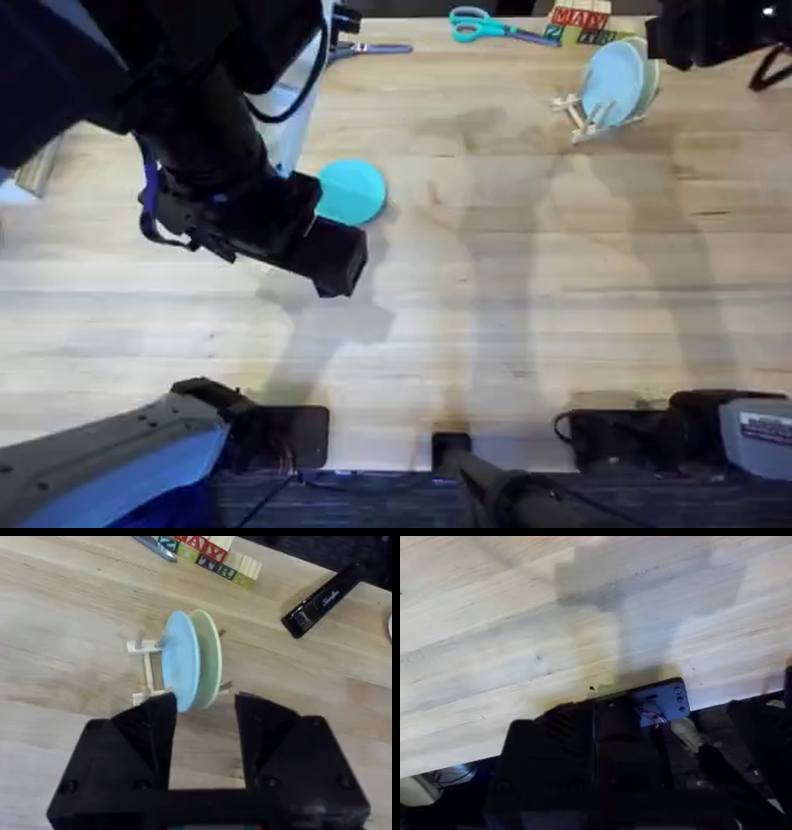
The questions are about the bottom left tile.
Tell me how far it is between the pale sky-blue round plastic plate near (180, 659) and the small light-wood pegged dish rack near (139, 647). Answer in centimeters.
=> 6.9 centimeters.
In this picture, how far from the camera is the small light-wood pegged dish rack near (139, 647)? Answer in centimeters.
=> 37.7 centimeters.
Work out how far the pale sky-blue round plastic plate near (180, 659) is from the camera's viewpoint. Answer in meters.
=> 0.338 meters.
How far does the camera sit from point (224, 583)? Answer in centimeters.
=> 44.5 centimeters.
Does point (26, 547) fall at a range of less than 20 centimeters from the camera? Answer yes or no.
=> No.
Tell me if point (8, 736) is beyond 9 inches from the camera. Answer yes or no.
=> Yes.
